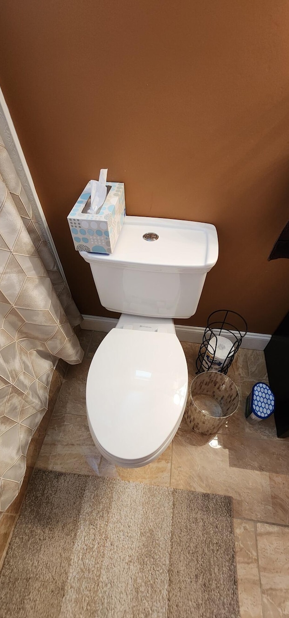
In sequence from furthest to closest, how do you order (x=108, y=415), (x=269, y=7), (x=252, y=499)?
(x=252, y=499) > (x=108, y=415) > (x=269, y=7)

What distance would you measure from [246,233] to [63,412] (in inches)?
42.6

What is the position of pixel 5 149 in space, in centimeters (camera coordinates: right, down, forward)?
(-36, -41, 75)

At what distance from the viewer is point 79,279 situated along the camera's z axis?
51.6 inches

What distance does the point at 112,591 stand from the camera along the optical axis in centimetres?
93

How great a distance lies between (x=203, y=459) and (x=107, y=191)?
109cm

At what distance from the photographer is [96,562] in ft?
3.21

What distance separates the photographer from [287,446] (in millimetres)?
1209

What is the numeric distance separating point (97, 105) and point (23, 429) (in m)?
1.06

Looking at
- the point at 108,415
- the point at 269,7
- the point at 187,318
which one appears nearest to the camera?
the point at 269,7

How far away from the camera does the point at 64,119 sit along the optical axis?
2.67 ft

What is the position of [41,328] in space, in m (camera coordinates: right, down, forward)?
(-0.36, 0.07, 1.01)

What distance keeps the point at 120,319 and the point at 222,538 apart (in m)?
0.87

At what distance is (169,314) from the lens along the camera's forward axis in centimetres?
111

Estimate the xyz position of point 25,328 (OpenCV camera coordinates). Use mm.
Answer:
(-412, 67, 993)

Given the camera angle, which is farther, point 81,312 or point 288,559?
point 81,312

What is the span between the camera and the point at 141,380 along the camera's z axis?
92cm

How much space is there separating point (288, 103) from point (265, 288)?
0.65 m

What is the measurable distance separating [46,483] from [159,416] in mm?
627

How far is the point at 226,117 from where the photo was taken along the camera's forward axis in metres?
0.76

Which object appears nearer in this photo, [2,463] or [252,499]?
[2,463]

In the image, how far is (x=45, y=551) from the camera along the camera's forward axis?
1001mm
